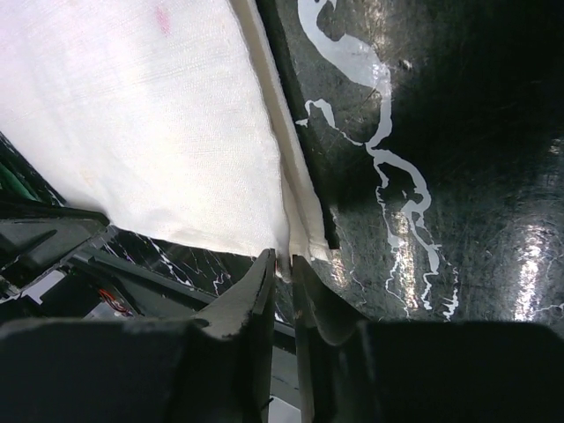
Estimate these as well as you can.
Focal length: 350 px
Query: What distance is the spot at pixel [469, 318] from the camera at, in m?
Result: About 0.143 m.
Query: Which is nearest the camera out of the spot at pixel [159, 187] and the spot at pixel [491, 234]?
Result: The spot at pixel [491, 234].
Query: Give me the range from the camera to the spot at pixel [518, 152]. In m, please.
Result: About 0.092 m.
Query: Say the depth of the spot at pixel [87, 337]. In m, please.
Result: About 0.033 m.
